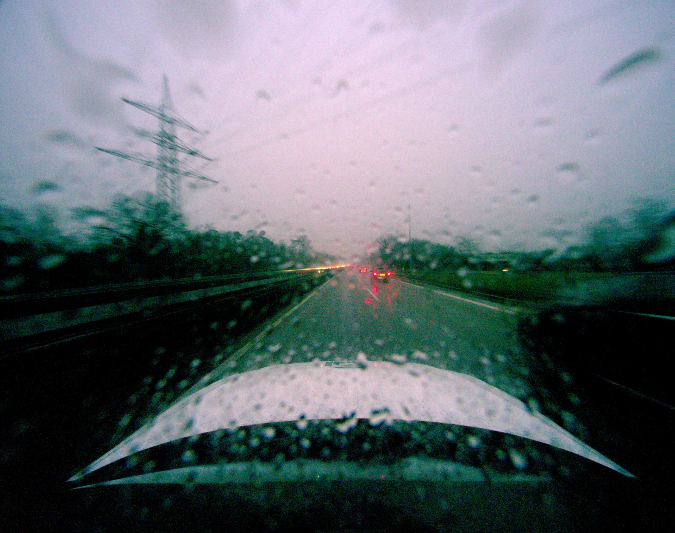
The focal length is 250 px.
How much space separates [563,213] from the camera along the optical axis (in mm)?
12172

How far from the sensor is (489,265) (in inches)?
537

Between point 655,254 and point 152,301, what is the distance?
180 feet

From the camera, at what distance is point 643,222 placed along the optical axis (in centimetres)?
3488

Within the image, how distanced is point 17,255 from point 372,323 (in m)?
45.1

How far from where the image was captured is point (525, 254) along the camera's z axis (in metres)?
13.2

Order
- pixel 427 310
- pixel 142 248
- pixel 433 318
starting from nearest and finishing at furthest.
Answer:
pixel 433 318 → pixel 427 310 → pixel 142 248

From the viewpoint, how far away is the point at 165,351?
4.51 meters

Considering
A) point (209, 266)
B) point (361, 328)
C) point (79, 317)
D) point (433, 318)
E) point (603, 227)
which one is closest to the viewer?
point (79, 317)

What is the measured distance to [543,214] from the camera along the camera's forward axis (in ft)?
41.2

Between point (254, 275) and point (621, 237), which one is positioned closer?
point (254, 275)

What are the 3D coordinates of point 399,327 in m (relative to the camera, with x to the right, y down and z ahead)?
(1.40, 1.51, 6.20)

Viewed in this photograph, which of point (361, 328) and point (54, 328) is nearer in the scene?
point (54, 328)

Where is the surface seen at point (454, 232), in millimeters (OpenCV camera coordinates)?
(6299, -1823, 14229)

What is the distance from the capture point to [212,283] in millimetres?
6425

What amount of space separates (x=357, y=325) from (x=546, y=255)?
468 inches

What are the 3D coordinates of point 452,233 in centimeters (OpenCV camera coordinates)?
(618, -176, 1421)

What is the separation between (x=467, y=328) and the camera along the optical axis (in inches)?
240

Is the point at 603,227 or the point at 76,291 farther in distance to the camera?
the point at 603,227

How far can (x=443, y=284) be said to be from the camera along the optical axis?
713 inches

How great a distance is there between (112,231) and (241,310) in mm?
52519

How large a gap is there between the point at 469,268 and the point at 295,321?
35.6ft

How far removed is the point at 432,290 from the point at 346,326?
1062 cm
